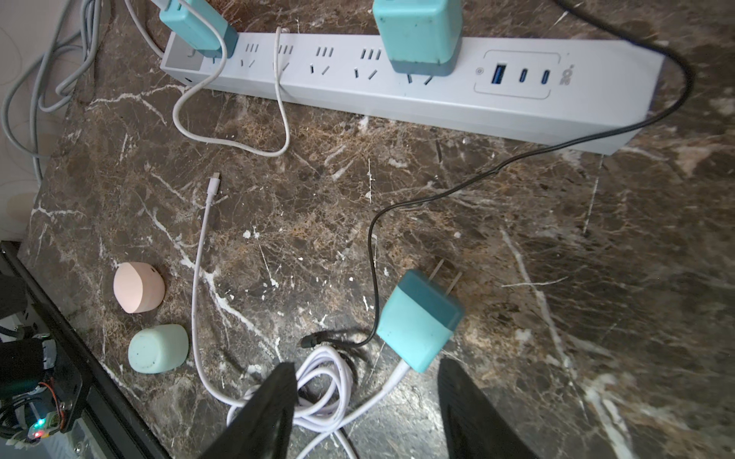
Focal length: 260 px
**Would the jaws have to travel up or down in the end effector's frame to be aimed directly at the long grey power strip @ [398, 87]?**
up

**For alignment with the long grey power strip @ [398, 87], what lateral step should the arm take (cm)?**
right: 2.0

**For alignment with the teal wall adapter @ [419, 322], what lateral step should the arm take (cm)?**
right: 3.0

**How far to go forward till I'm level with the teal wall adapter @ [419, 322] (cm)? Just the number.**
5.1

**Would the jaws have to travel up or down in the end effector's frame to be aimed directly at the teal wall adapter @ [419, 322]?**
down

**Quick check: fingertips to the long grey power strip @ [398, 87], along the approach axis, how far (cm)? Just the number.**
13.3

